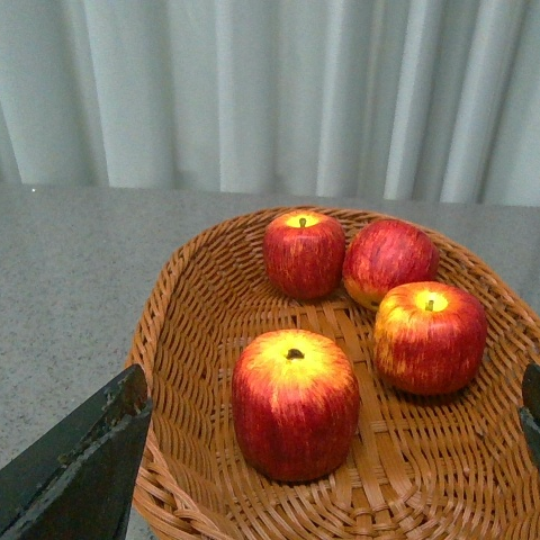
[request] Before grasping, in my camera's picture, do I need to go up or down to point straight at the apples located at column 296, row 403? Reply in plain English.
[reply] Move the hand down.
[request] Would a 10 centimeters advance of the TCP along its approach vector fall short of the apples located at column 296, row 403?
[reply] No
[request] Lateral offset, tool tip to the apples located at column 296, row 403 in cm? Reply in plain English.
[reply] About 0.4 centimeters to the left, I think.
